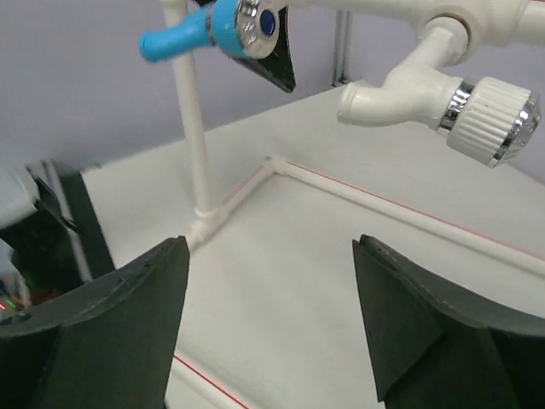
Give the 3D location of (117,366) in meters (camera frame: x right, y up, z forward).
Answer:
(-0.034, -0.035, 0.084)

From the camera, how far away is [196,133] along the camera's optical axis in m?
0.490

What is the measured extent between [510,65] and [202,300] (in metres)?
0.642

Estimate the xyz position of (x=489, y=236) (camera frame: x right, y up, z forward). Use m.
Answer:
(0.337, -0.050, 0.597)

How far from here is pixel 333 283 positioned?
0.548m

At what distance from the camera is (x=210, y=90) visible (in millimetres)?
890

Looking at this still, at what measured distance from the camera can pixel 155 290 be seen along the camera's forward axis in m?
0.111

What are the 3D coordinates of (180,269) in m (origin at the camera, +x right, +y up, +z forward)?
(-0.034, -0.024, 0.142)

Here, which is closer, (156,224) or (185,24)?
(185,24)

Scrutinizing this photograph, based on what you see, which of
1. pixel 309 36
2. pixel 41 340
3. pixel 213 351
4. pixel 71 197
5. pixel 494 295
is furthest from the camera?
pixel 309 36

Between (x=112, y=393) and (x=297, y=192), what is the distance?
0.612 metres

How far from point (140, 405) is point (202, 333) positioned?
1.374 feet

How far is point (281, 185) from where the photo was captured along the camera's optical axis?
2.301 feet

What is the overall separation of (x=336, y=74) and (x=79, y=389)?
3.515 ft

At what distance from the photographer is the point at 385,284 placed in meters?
0.113

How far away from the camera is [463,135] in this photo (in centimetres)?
18.4

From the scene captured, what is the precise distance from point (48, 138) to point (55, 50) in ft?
0.572

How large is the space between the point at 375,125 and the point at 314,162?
21.91 inches

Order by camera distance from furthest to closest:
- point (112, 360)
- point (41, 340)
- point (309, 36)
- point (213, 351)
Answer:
point (309, 36), point (213, 351), point (112, 360), point (41, 340)

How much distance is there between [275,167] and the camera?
70.3 centimetres

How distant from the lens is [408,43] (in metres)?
0.827

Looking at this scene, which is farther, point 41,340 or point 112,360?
point 112,360
